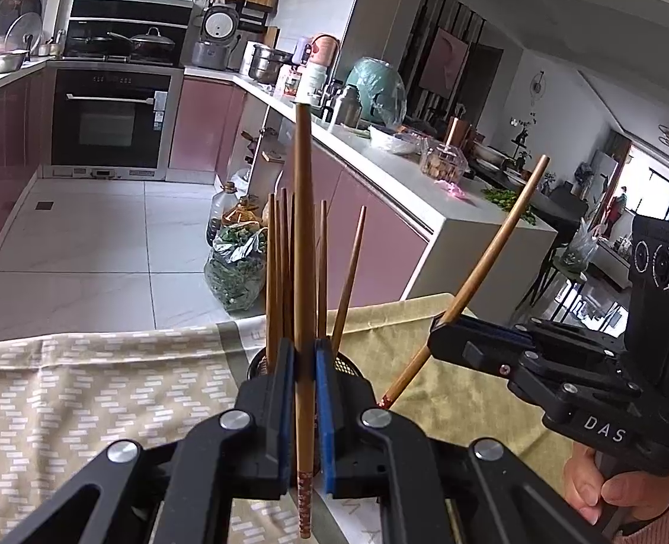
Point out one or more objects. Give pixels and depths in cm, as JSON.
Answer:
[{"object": "patterned tablecloth", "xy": [61, 395], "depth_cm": 23.9}]

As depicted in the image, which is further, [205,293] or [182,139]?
[182,139]

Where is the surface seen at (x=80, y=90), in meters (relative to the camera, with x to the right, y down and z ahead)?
(-1.490, -1.073, 1.577)

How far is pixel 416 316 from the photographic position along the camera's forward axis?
1.781 feet

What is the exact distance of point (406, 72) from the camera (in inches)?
124.97

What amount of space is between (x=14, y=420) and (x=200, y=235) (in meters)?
1.75

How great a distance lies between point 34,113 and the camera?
55.69 inches

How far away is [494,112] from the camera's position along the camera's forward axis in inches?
161.13

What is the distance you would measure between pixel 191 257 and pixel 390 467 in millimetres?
1755

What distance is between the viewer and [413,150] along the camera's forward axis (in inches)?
43.35

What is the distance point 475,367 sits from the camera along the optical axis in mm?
155

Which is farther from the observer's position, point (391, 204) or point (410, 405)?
point (391, 204)

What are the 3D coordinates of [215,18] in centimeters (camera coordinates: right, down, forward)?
(-79.6, -176.5, 200.0)

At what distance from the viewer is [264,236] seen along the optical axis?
1410 millimetres

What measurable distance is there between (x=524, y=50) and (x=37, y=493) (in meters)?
5.38

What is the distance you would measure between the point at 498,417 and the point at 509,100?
15.698 ft

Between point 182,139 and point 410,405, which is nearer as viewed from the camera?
point 410,405

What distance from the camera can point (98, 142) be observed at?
1.84 m
